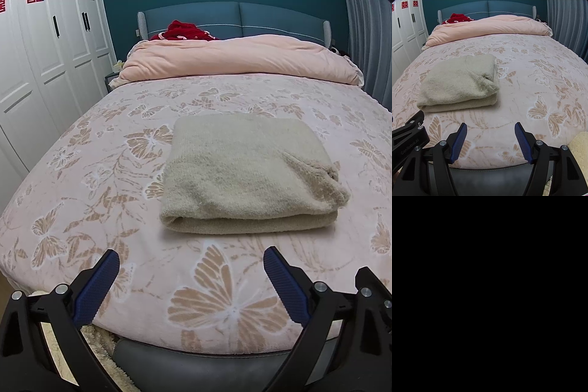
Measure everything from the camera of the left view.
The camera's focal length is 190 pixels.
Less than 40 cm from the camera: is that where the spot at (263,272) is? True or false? true
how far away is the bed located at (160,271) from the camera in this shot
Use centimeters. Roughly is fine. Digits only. 21
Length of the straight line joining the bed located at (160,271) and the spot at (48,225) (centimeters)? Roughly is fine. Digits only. 24
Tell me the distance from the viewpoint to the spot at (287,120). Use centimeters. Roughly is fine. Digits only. 32
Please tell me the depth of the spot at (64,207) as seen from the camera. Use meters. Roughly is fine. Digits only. 0.28
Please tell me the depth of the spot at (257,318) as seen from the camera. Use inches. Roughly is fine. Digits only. 6
